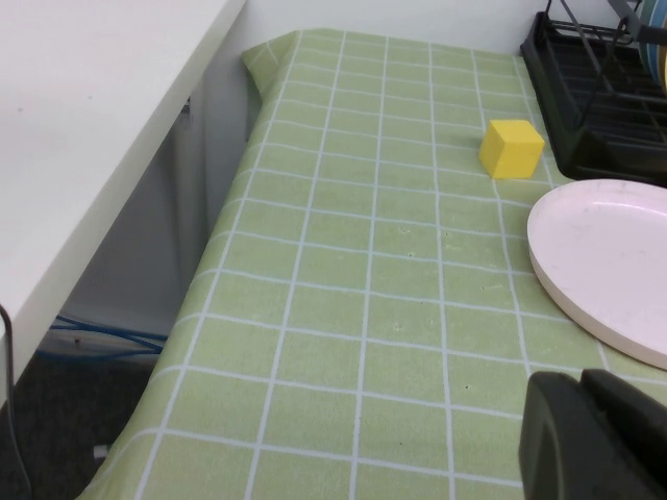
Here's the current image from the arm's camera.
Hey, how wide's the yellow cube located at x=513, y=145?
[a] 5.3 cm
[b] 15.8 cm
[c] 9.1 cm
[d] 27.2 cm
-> a
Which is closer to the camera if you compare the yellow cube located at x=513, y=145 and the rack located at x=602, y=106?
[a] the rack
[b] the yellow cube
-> b
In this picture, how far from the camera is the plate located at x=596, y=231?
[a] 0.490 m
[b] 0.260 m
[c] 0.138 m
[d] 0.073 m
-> a
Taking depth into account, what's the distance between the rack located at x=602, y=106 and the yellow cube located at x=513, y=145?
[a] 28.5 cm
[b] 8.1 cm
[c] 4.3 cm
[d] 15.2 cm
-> d
